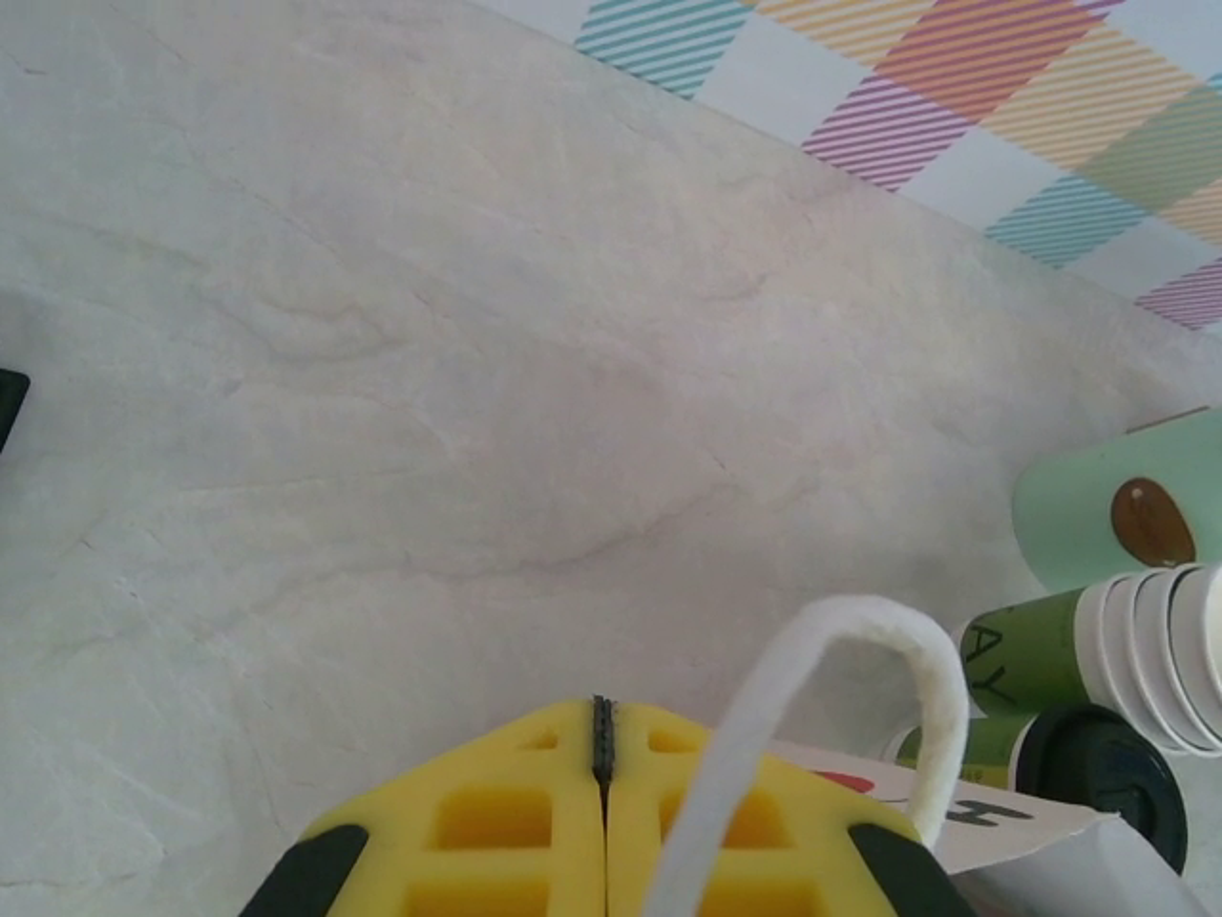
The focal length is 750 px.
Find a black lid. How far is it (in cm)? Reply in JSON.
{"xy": [1083, 755], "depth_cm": 32.4}
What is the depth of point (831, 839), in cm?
6.1
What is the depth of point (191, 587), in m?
0.316
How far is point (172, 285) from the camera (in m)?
0.347
